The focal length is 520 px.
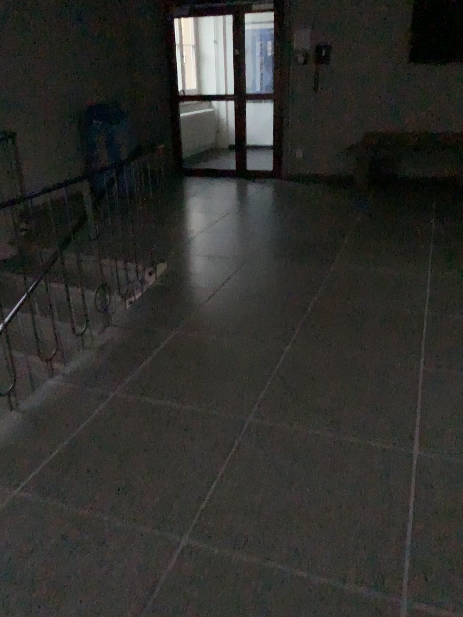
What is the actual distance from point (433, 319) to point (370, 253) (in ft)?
3.98

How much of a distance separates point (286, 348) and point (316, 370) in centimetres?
26

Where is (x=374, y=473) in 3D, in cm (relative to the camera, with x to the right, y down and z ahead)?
(54, 62, 196)

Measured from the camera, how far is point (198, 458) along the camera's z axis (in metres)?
2.07

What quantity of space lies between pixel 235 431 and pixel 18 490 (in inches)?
34.2

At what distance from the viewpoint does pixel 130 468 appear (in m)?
2.03

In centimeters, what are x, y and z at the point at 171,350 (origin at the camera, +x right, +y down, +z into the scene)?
(-33, 23, 286)

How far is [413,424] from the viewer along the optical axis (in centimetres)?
222

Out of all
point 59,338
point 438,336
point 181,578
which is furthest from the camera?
point 59,338

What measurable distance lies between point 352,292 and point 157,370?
5.05 feet

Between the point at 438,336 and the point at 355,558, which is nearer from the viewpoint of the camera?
the point at 355,558

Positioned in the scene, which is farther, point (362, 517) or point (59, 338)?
point (59, 338)

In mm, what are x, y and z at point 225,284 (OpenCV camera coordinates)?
(-41, -169, 3709)

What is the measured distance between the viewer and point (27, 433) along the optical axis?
2256 mm

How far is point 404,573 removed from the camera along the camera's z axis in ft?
5.14

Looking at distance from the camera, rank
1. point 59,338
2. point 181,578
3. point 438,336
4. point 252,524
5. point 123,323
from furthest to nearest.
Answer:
point 59,338
point 123,323
point 438,336
point 252,524
point 181,578

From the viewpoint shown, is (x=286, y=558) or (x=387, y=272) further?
(x=387, y=272)

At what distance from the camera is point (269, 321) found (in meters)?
3.16

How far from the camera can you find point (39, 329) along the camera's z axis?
3738mm

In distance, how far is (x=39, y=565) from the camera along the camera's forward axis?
1637 mm

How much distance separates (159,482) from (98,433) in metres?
0.43

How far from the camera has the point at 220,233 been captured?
4868 mm

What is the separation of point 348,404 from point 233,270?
6.03 ft
